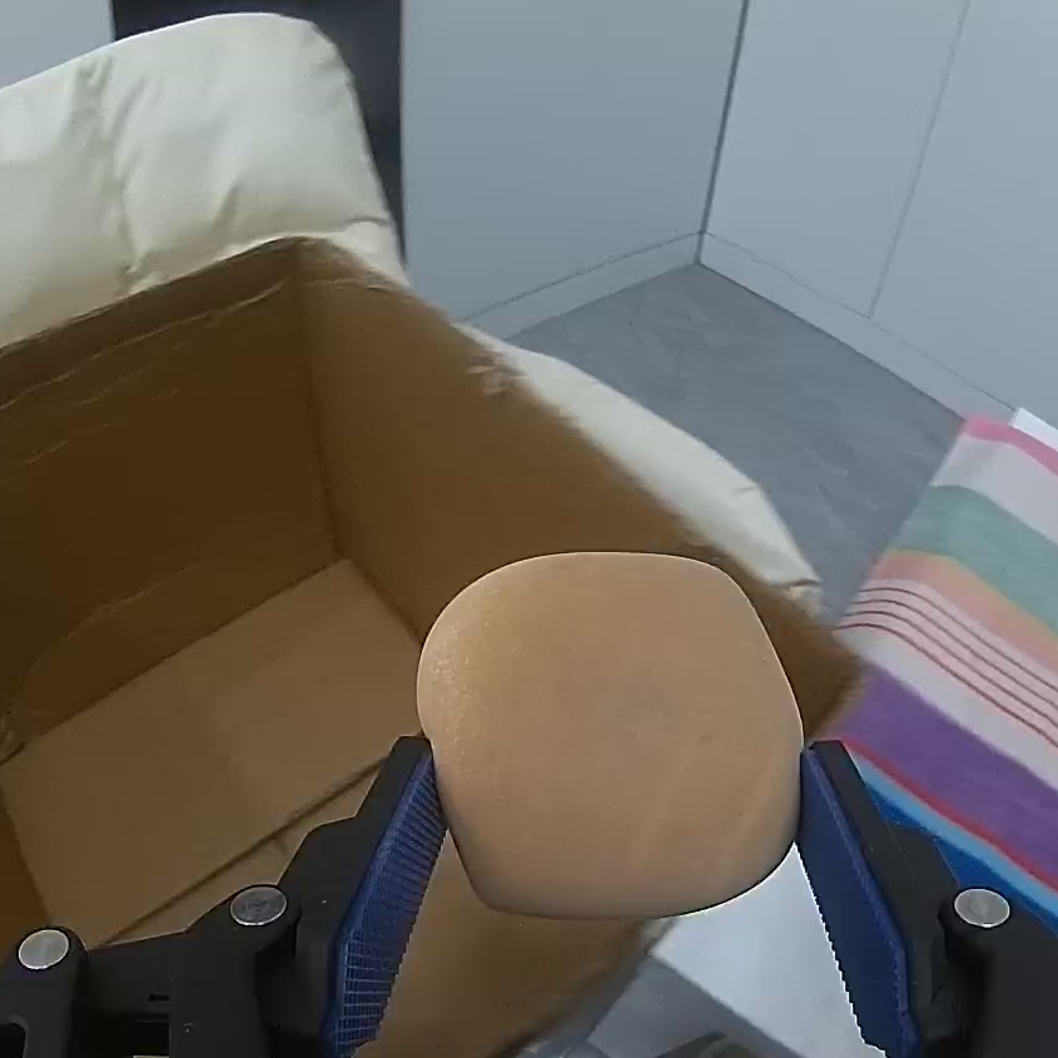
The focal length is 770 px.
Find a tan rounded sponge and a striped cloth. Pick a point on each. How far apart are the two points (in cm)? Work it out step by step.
Tan rounded sponge: at (609, 713), depth ~ 11.6 cm
Striped cloth: at (1047, 634), depth ~ 42.8 cm
Difference in the image plane ~ 27.4 cm
Depth difference = 42.8 - 11.6 = 31.2 cm
Straight-line distance = sqrt(difference in the image plane**2 + depth difference**2) = sqrt(27.4**2 + 31.2**2) = 41.5 cm
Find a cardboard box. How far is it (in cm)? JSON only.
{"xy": [94, 622], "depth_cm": 34.1}
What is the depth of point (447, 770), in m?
0.114
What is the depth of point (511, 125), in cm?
103.7
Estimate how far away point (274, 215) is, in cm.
42.5
